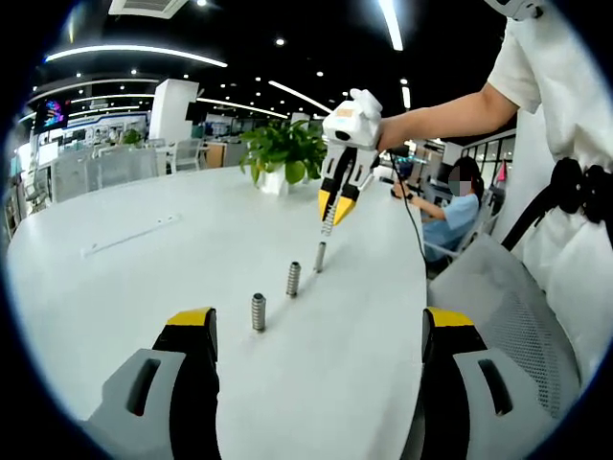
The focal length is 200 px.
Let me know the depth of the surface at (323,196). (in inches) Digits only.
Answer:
12.6
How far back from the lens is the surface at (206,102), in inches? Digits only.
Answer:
188.8
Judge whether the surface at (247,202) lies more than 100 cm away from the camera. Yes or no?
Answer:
No
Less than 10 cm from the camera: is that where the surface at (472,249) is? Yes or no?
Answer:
No
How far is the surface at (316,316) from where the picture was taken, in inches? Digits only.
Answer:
10.3
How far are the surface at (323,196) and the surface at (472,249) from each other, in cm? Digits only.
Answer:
29.3
